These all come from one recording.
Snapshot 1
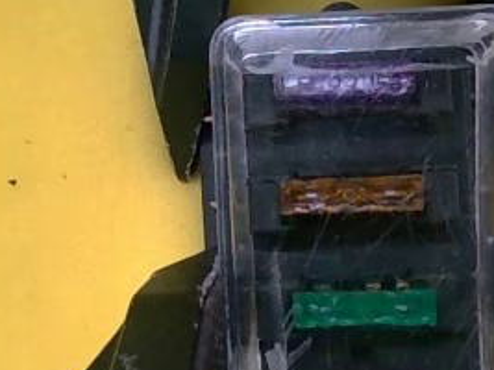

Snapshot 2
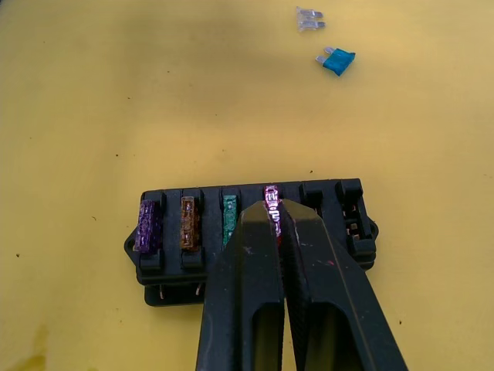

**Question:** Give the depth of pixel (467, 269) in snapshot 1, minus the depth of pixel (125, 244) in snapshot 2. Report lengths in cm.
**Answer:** -3.2cm

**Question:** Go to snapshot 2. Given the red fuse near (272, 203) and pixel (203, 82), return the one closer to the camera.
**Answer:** The red fuse near (272, 203)

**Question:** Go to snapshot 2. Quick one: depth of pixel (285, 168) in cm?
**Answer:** 15.2cm

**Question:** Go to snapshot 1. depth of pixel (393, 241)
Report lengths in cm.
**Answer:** 9.3cm

